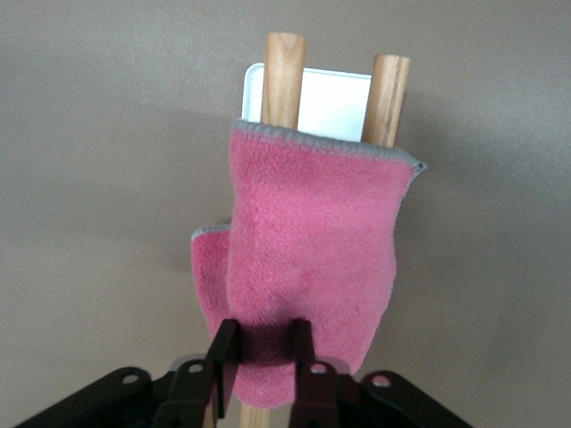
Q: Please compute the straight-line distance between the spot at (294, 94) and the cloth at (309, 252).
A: ~6.2 cm
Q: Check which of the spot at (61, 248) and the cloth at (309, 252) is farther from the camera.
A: the spot at (61, 248)
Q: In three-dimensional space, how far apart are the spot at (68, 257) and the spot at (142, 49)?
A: ~17.8 cm
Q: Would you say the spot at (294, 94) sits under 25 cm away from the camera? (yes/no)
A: yes
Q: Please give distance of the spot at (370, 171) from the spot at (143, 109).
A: ~19.0 cm
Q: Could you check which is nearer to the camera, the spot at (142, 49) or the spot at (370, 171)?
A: the spot at (370, 171)
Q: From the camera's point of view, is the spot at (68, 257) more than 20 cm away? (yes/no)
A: yes
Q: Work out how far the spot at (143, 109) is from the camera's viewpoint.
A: ~26.4 cm
